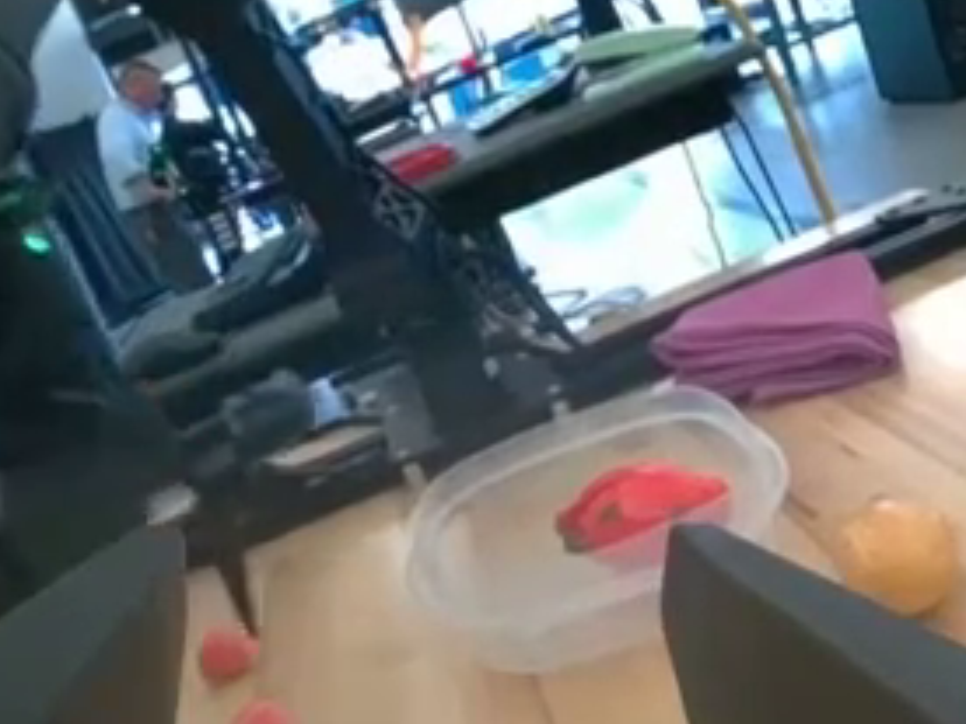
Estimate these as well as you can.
Estimate depth: the purple cloth. (Unit: millimeters) Reply in plain English. -> Maybe 650mm.
need width of the purple cloth
(Unit: millimeters) Reply in plain English. -> Best guess: 122mm.
